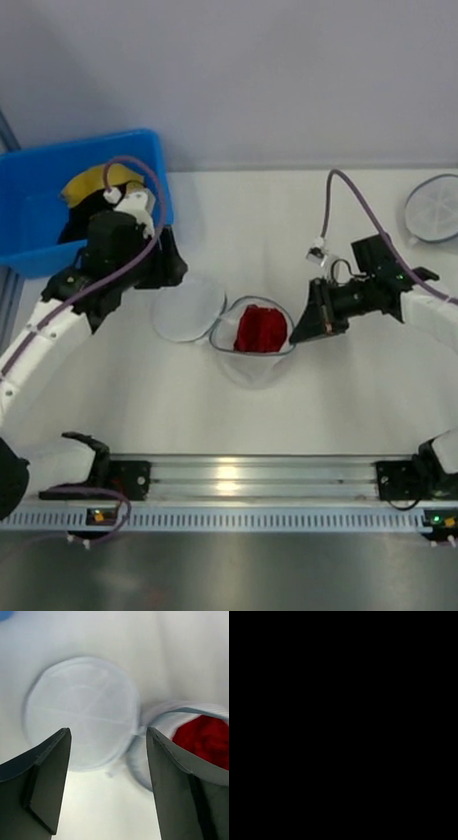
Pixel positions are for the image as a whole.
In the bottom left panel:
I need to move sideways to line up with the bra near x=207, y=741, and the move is 14.7 cm to the right.
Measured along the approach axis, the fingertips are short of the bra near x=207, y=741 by 8.6 cm.
